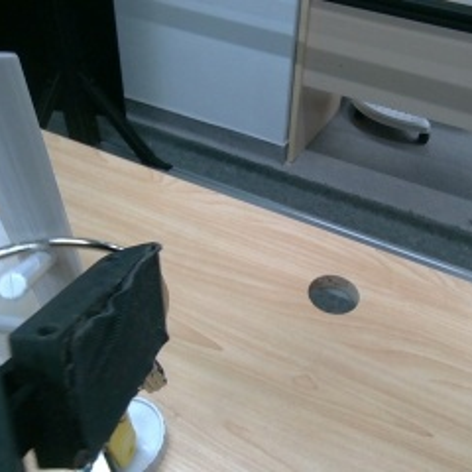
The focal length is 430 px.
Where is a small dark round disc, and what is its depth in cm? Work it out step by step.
Position in the image: (333, 294)
Edge pixels: (309, 295), (358, 295)
Apparent size = 358 - 309 = 49 px
Physical size ≈ 4.8 cm
Distance = focal length × physical size / apparent size = 430 × 4.8 / 49 = 42.1 cm
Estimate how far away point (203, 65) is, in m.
1.575
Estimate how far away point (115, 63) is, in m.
1.478
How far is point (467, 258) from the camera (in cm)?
138.9
